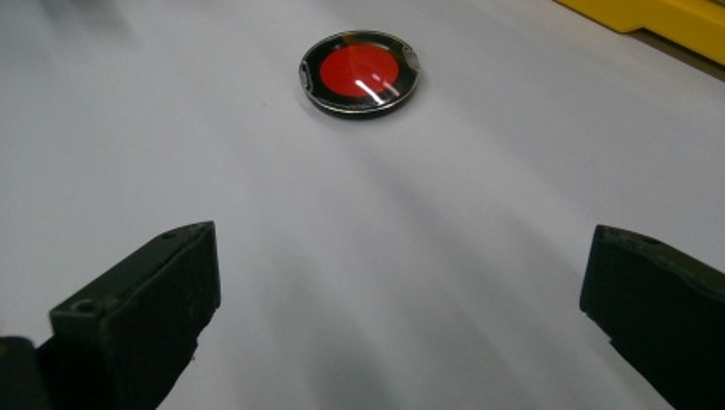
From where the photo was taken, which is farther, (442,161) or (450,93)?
(450,93)

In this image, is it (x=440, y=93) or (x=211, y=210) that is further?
(x=440, y=93)

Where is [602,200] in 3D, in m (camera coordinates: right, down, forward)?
(0.100, -0.002, 0.153)

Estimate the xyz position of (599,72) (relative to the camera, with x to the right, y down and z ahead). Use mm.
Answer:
(125, -70, 194)

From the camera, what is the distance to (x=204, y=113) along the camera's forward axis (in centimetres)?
18.9

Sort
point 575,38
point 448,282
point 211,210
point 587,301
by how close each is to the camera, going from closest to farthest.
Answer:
point 587,301
point 448,282
point 211,210
point 575,38

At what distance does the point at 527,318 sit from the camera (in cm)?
12.8

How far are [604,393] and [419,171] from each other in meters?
0.101

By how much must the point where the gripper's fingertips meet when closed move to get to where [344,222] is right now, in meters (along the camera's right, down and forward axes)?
(-0.016, 0.001, 0.039)

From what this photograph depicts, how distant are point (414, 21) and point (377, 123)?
0.088m

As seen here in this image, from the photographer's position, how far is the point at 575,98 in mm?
185

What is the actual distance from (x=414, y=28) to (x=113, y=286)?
8.34 inches

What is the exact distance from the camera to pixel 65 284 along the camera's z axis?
0.466ft

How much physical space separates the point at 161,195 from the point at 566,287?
16.8 centimetres

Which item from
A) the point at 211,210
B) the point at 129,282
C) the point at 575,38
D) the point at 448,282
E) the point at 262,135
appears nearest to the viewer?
the point at 129,282

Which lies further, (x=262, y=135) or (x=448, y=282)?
(x=262, y=135)

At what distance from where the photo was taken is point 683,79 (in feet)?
0.620

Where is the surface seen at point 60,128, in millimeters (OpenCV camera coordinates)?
(-153, -39, 188)

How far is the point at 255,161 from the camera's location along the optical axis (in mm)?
171

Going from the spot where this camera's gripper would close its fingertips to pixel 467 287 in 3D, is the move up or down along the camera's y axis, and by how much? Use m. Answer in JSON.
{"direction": "down", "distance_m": 0.024}

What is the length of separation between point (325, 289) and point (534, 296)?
0.075 m

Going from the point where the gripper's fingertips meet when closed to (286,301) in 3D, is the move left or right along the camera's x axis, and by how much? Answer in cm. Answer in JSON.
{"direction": "left", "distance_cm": 3.6}

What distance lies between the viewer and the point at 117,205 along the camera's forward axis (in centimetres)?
16.1

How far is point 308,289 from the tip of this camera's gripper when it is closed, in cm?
4.5

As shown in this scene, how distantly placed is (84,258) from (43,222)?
0.030 metres

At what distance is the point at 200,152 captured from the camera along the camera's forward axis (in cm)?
17.5

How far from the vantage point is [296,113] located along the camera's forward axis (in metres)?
0.186
